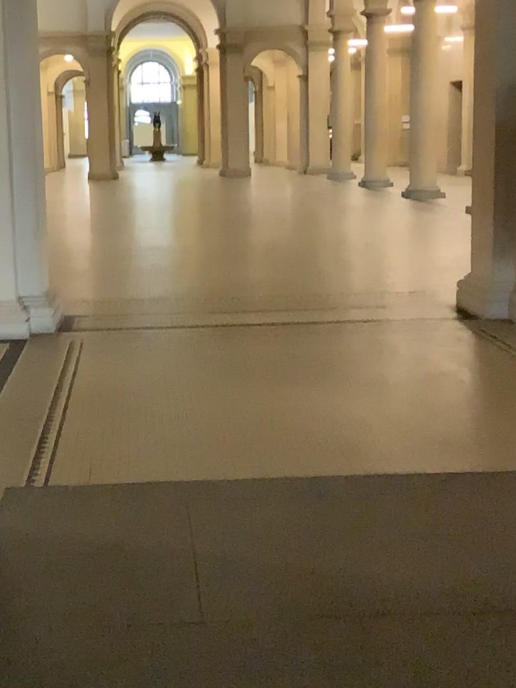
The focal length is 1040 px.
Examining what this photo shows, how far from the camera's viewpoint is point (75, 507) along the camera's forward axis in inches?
168

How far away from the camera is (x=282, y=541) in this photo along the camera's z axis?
3969 millimetres

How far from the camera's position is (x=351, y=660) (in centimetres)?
311

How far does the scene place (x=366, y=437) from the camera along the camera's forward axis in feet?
16.6

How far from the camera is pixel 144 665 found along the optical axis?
3.06 m

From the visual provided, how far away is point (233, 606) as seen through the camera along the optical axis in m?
3.44

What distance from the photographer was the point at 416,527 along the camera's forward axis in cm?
411

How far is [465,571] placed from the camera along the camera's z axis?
3.71m

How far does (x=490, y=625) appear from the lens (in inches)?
131
